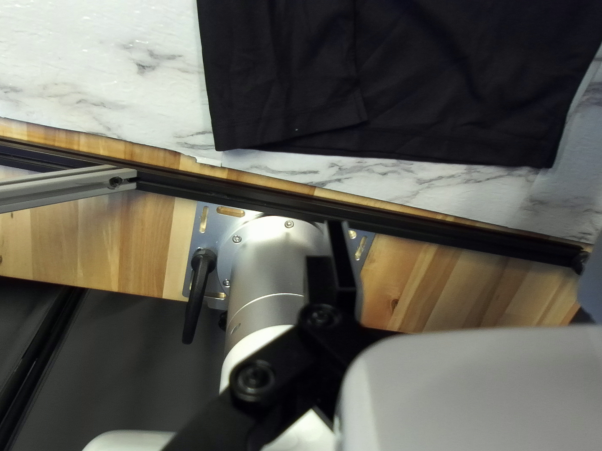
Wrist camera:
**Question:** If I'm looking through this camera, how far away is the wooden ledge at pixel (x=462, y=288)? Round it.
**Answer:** 52 cm

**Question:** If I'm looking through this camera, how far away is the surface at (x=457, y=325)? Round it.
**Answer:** 55 cm

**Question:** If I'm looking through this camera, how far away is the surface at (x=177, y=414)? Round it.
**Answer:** 76 cm

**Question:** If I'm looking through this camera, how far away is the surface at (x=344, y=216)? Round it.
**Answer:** 44 cm

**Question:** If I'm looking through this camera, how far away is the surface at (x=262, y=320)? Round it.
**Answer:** 32 cm

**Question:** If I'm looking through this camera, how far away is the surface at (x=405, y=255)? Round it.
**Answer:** 49 cm

